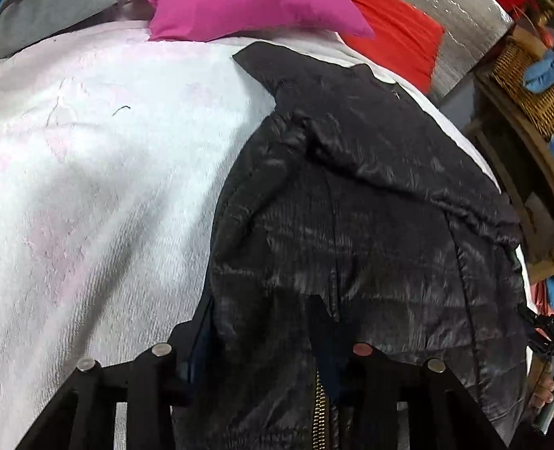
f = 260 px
> Report the depth value at the surface at (472, 153). Reply in plain English.
The surface at (472, 153) lies at roughly 23.6in from the camera.
> i need the depth for the surface at (249, 149)
Reply in plain English.
From the lens, the surface at (249, 149) is about 6.4in away.
> Is the surface at (208, 224) located more distant from the camera compared to the surface at (358, 203)?
no
> How far is the surface at (233, 296) from where the picture was taken? Reply in plain English.
From where the picture was taken, the surface at (233, 296) is about 4.5in away.
> Okay, the surface at (326, 149) versus the surface at (465, 280): which one's closer to the camera? Reply in plain English.
Between the surface at (326, 149) and the surface at (465, 280), the one that comes first in depth is the surface at (326, 149).
> What's the as-the-crow-flies distance from the surface at (233, 296) to the surface at (465, 280)? Reply in plain English.
The distance separating the surface at (233, 296) and the surface at (465, 280) is roughly 9.1in.
